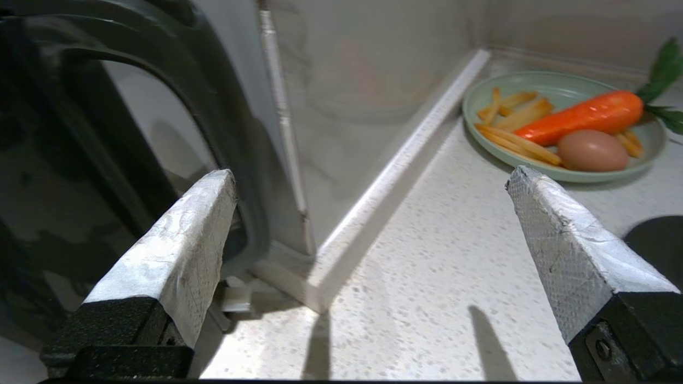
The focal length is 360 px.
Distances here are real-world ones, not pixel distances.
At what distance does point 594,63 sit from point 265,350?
0.482 meters

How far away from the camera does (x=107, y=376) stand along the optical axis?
0.201 feet

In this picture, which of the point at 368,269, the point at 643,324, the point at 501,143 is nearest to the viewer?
the point at 643,324

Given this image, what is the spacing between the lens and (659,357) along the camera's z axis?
0.211 ft

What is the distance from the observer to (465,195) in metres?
0.349

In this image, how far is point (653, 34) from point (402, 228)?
353mm

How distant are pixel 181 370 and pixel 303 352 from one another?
200 millimetres

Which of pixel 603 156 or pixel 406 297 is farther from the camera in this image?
pixel 603 156

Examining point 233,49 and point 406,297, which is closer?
point 233,49

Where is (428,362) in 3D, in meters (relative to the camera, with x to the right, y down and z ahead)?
(0.059, 0.116, 0.238)

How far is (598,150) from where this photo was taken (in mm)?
334

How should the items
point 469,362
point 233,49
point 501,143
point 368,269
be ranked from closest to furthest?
point 233,49, point 469,362, point 368,269, point 501,143

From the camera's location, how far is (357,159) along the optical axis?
10.09 inches

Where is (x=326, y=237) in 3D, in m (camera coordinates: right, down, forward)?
(-0.011, 0.034, 0.261)

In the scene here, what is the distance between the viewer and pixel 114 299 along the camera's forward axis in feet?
0.240

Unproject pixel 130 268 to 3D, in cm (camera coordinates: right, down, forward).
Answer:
(-4.8, 1.7, 8.0)

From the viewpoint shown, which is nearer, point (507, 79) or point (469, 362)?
point (469, 362)

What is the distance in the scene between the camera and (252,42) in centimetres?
14.5

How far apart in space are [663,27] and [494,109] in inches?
7.18

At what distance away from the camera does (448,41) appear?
0.330 meters

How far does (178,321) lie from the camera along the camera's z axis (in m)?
0.082

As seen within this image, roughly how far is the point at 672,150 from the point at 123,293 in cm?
50.8

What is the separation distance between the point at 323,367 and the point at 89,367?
0.200 meters
